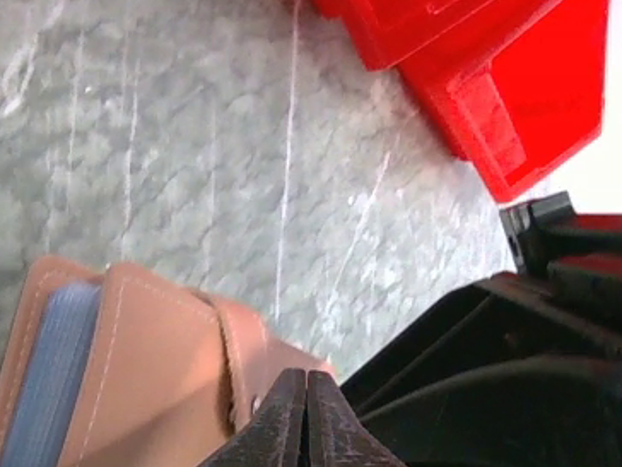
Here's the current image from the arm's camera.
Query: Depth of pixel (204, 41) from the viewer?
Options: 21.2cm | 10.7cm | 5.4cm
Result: 21.2cm
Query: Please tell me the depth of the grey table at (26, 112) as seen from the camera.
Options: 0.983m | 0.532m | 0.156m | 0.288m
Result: 0.156m
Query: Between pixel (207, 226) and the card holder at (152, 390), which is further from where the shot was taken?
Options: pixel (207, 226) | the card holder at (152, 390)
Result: pixel (207, 226)
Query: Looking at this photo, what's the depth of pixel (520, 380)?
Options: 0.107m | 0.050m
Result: 0.107m
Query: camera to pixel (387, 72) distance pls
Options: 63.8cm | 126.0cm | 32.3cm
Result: 32.3cm
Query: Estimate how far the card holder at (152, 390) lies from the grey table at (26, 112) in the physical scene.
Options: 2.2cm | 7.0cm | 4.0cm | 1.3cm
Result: 7.0cm
